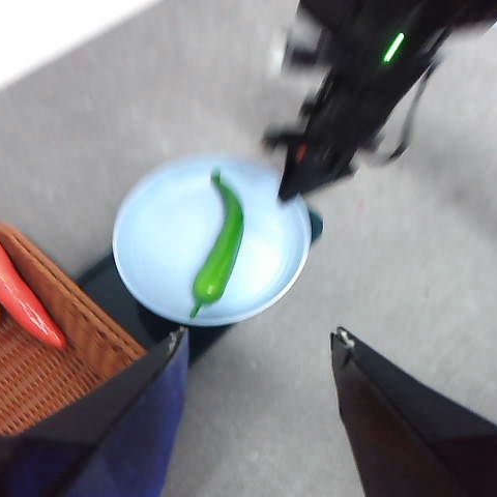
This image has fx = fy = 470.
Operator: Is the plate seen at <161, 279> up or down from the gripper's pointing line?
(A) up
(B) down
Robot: (B)
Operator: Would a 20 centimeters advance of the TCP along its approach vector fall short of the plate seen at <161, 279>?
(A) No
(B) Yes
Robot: (B)
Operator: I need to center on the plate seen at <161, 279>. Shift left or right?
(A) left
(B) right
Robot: (A)
